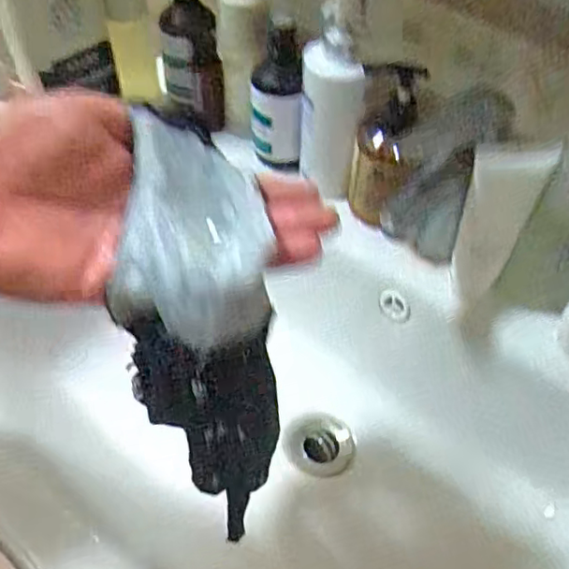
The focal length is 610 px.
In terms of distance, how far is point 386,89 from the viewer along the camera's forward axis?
1.613 feet

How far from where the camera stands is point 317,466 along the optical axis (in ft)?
1.888

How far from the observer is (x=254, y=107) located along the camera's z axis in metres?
0.566

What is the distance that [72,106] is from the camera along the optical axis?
0.277 meters

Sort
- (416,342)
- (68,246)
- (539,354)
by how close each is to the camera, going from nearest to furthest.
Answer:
1. (68,246)
2. (539,354)
3. (416,342)

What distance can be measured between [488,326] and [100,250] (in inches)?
14.39

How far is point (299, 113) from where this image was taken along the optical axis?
1.820ft

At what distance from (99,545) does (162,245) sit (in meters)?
0.234

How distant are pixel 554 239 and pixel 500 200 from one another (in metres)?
0.052

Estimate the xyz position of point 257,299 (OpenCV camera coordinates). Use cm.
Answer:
(-1.1, 0.6, 25.3)

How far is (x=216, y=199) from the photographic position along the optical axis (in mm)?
280

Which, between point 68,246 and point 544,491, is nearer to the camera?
point 68,246

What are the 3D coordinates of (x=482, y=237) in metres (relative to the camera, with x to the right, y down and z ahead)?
(0.156, -0.037, 0.482)

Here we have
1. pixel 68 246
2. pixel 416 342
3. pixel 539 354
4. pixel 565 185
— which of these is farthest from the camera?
pixel 416 342

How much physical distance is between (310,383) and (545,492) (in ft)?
0.789

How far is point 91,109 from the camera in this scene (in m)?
0.280

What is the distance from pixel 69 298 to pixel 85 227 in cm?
3.1

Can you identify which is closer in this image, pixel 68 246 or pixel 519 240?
pixel 68 246

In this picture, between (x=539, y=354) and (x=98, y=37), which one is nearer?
(x=539, y=354)

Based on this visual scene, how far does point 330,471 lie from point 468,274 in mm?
224

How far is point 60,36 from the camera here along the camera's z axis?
1.850ft

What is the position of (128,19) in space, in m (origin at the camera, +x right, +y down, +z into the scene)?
(-0.144, -0.245, 0.580)

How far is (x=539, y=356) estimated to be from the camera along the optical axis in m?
0.502
